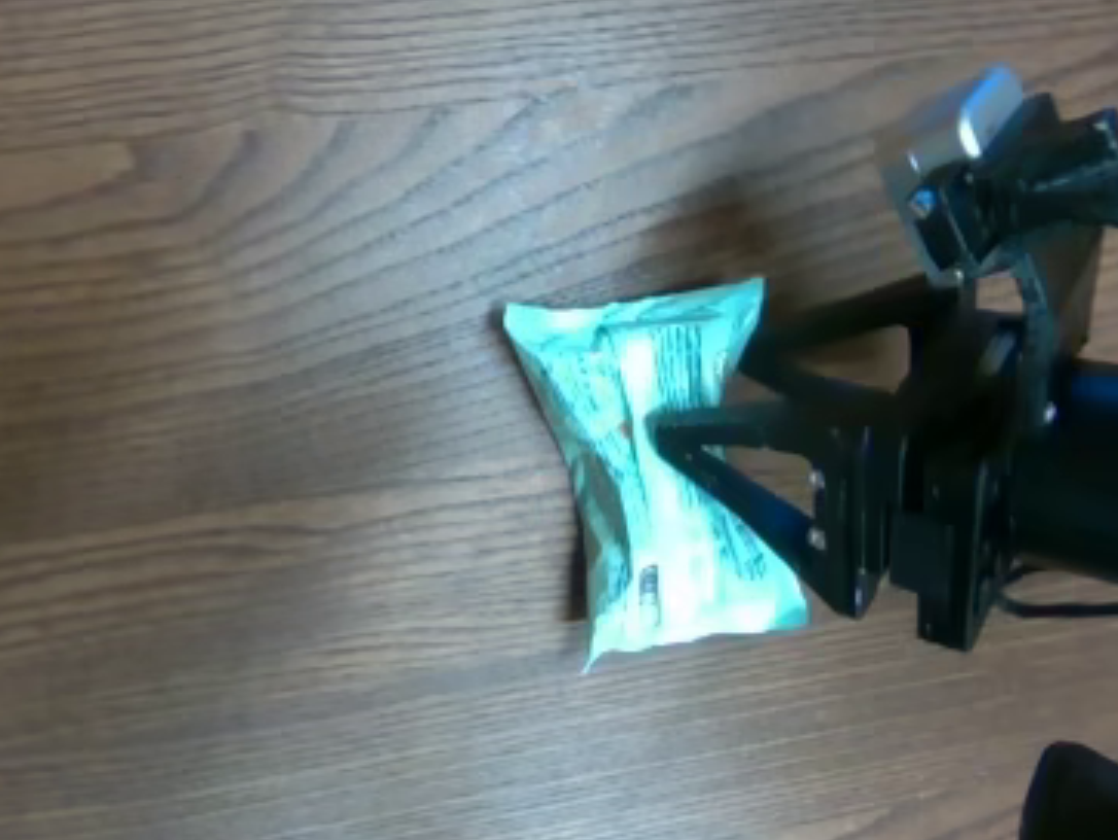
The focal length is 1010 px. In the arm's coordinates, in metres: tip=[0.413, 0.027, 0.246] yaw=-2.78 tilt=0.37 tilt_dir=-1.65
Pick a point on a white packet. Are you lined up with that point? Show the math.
White packet: pixel (625, 362)
Going straight down, the gripper lands at: (357, 449)
Error right in the picture ≈ 0.089 m
Error up in the picture ≈ 0.031 m
Picture right, in the arm's axes = (cos(yaw), sin(yaw)) = (cos(-2.78), sin(-2.78)) = (-0.935, -0.354)
Picture up, in the arm's axes = (-sin(yaw), cos(yaw)) = (0.354, -0.935)
Move = error right · picture right + error up · picture up = 0.089 · (-0.935, -0.354) + 0.031 · (0.354, -0.935) = (-0.072, -0.060) m
Target = tip + move = (0.413, 0.027) + (-0.072, -0.060) = (0.341, -0.033) m
Length of the move = √((-0.072)² + (-0.060)²) = 0.094 m
Lined up (within 0.02 m)? 0.094 ≥ 0.02, so no
